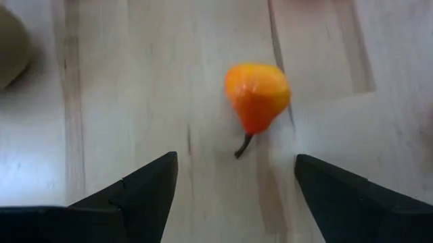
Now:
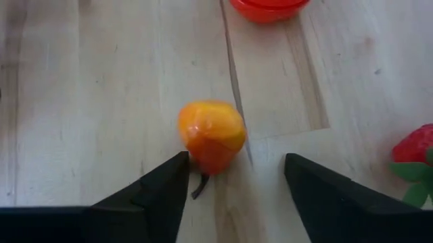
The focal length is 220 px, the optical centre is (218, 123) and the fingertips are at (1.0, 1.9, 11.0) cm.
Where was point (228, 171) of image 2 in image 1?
[269, 134]
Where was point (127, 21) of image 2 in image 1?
out of view
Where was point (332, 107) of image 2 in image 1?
[379, 70]
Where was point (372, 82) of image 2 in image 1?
[425, 43]
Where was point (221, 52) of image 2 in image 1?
[263, 20]
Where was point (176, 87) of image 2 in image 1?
[219, 54]
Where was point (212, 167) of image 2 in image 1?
[257, 126]
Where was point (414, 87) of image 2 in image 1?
out of view
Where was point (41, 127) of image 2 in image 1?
[99, 93]
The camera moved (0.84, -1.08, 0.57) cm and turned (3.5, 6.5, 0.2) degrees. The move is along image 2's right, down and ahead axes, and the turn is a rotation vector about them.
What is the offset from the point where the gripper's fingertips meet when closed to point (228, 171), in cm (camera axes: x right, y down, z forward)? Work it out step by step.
In image 1: (269, 134)
Lens distortion: small
Without the rotation = (269, 134) rotated by (-3.5, -6.5, -0.2) degrees = (244, 147)
Disparity in y = 147 - 171 = -24 px
Pixels from centre = 147 - 123 = 24 px
Depth = (focal length * move down - pixels from centre * move ahead) / disparity = (220 * (-1.08) - 24 * 0.57) / (-24) = (-237.6 - 13.68) / (-24) = -251.28 / (-24) = 10.5 cm
Right of the camera = (x - centre x) * depth / focal length = (228 - 218) * 10.5 / 220 = 0.5 cm
Down from the camera = (y - centre y) * depth / focal length = (171 - 123) * 10.5 / 220 = 2.3 cm
From the fingertips = (right, down, depth) - fingertips = (0.5, 2.3, 10.5) - (1.0, 1.9, 11.0) = (-0.5, 0.4, -0.5) cm
Between the fingers? yes
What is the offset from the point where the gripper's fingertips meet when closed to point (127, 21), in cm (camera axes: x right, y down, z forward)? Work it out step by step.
In image 1: out of view, so can't triangulate
Depth by eye ≈ 11.6 cm
Right of the camera = (x - centre x) * depth / focal length = (127 - 218) * 11.6 / 220 = -4.8 cm
Down from the camera = (y - centre y) * depth / focal length = (21 - 123) * 11.6 / 220 = -5.4 cm
From the fingertips = (right, down, depth) - fingertips = (-4.8, -5.4, 11.6) - (1.0, 1.9, 11.0) = (-5.8, -7.3, 0.6) cm
Between the fingers? no
